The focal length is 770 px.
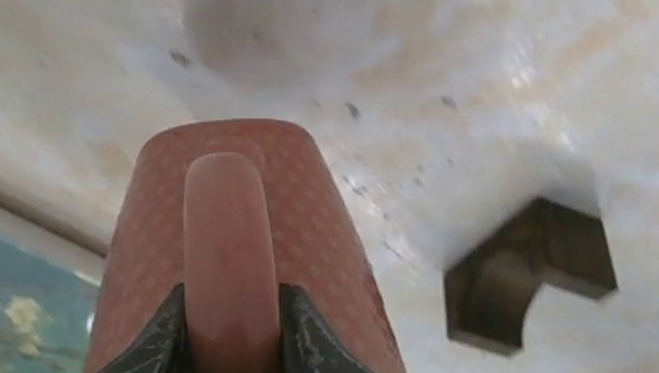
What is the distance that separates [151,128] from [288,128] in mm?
82

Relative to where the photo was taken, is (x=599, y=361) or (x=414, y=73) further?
(x=599, y=361)

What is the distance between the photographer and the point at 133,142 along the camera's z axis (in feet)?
0.848

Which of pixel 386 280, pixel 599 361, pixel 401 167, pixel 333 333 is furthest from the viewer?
pixel 599 361

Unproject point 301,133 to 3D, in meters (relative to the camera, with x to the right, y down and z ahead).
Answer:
(-0.007, -0.013, 0.189)

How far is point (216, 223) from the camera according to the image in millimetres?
126

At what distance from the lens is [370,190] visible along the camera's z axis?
276mm

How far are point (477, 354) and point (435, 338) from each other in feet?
0.084

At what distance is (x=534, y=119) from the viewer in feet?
0.808

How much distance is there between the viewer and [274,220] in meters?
0.167

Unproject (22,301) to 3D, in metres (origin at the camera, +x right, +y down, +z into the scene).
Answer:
(-0.140, 0.052, 0.336)

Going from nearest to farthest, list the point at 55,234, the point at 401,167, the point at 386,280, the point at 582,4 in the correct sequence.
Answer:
1. the point at 582,4
2. the point at 401,167
3. the point at 55,234
4. the point at 386,280

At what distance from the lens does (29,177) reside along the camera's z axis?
275 mm

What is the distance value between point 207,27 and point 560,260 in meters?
0.141

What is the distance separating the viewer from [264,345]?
117mm

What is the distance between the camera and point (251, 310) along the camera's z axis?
0.118 meters

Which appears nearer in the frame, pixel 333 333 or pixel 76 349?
pixel 333 333

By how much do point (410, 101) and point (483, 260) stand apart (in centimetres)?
8.3

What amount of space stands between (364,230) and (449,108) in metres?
0.071

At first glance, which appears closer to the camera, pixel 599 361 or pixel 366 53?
pixel 366 53

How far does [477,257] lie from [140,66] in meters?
0.147

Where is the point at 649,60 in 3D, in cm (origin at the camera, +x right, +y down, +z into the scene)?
(9.1, -3.6, 22.7)

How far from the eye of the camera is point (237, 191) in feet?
0.427
